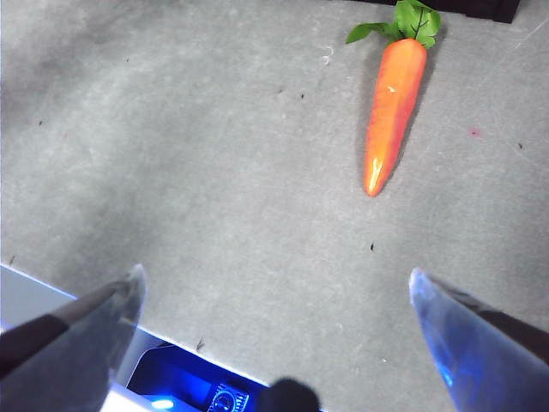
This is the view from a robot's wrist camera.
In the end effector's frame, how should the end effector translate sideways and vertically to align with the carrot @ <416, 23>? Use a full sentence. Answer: The sideways and vertical offset from the gripper's axis to the carrot @ <416, 23> is 12.2 cm to the right and 9.8 cm up.
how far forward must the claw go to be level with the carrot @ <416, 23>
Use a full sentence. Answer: In the gripper's forward direction, the gap from the tips to the carrot @ <416, 23> measures 26.8 cm.
